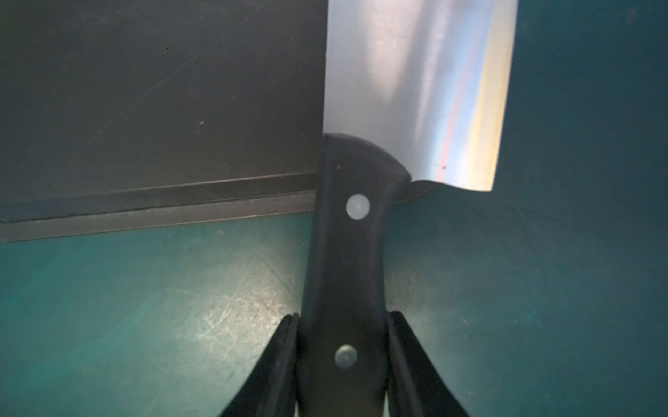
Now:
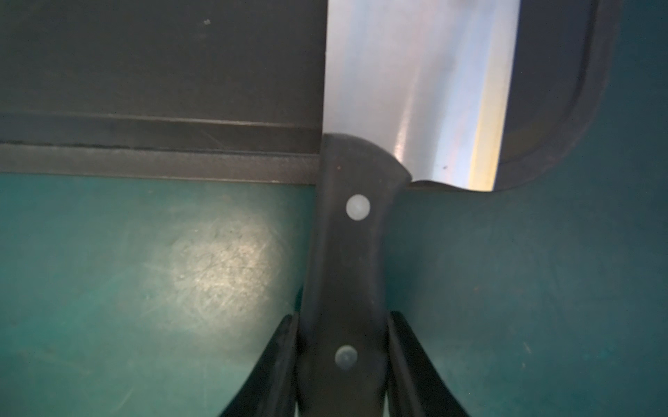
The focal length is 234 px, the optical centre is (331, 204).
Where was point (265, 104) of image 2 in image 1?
[242, 166]
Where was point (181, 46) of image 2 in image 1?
[186, 139]
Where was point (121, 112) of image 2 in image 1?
[150, 185]
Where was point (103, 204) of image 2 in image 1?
[138, 248]
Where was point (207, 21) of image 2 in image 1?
[202, 122]
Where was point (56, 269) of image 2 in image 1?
[106, 299]
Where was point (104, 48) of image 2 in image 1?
[140, 148]
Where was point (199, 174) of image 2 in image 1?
[202, 219]
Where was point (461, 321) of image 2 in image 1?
[407, 305]
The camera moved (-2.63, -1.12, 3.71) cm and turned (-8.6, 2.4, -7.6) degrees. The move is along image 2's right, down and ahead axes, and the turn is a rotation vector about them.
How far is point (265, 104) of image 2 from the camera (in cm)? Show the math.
Match in image 1: (242, 166)
Lens distortion: small
Corrected for the turn = (242, 166) rotated by (8.6, -2.4, 7.6) degrees = (235, 115)
Disparity in x = 235 - 265 = -30 px
Pixels from centre = 235 - 331 = -96 px
Depth = (focal length * move right - pixels from centre * move ahead) / disparity = (234 * (-2.63) - (-96) * 3.71) / (-30) = (-615.42 - (-356.16)) / (-30) = -259.26 / (-30) = 8.6 cm
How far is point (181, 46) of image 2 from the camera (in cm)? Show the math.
Match in image 1: (186, 139)
Lens distortion: small, but non-square pixels can throw off triangulation
Estimated depth ≈ 8.2 cm
